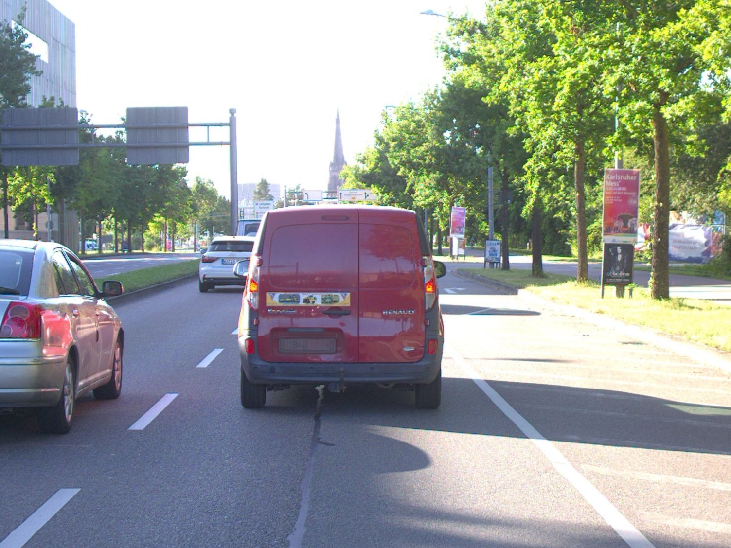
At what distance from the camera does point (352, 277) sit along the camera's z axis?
13465mm

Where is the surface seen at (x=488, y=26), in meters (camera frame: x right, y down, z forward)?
(3.12, -6.24, 42.29)

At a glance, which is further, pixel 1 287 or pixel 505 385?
pixel 505 385

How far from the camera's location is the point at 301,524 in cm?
889

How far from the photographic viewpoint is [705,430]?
13.3 m

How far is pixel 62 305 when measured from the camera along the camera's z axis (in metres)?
12.1

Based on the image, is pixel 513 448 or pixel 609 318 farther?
pixel 609 318

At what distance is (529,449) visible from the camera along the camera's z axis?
11965 millimetres

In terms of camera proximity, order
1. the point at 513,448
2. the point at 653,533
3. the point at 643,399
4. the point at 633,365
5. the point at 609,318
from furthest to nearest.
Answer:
the point at 609,318 > the point at 633,365 > the point at 643,399 > the point at 513,448 > the point at 653,533

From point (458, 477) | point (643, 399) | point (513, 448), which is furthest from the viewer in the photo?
point (643, 399)

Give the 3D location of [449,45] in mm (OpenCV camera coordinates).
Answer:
(2536, -6866, 50318)

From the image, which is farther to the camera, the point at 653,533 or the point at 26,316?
the point at 26,316

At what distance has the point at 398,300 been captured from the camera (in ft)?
44.2

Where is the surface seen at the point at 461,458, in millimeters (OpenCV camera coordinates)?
(655, 1254, 11384)

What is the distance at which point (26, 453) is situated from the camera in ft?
37.8

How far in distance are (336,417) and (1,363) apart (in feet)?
12.3

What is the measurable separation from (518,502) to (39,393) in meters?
3.54

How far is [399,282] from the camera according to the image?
44.3ft

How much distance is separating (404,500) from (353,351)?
384 cm

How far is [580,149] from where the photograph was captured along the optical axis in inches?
1618

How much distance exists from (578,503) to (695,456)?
90.6 inches

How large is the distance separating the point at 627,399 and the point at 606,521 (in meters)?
6.86

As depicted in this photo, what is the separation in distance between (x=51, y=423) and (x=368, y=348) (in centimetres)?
290
